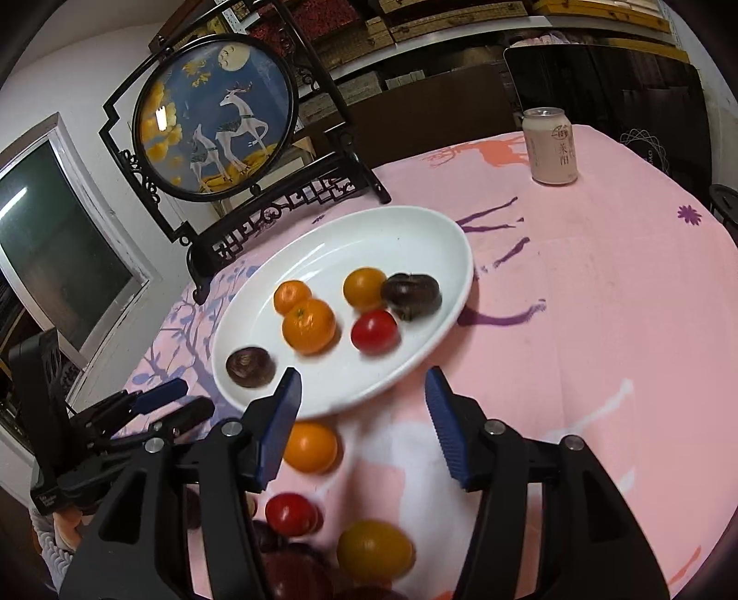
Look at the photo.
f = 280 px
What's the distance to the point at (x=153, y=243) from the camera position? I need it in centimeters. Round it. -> 109 centimeters
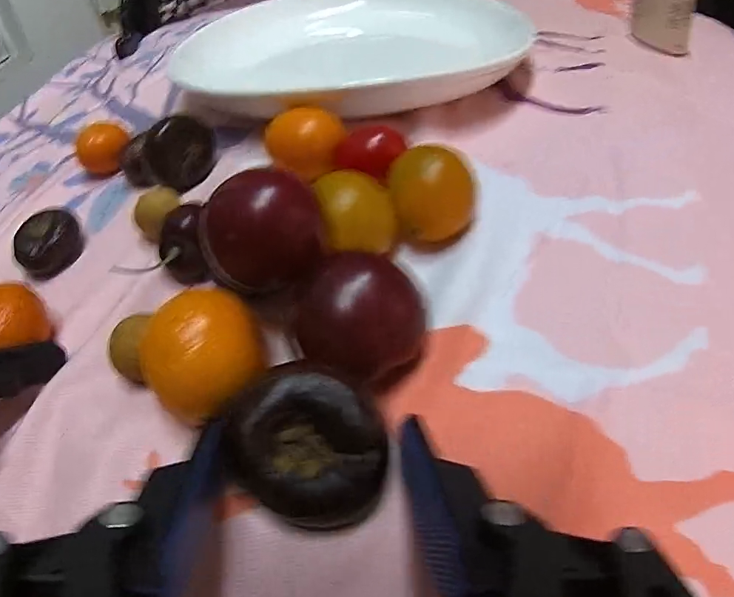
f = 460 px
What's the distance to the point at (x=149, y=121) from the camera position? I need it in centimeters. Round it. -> 29 centimeters
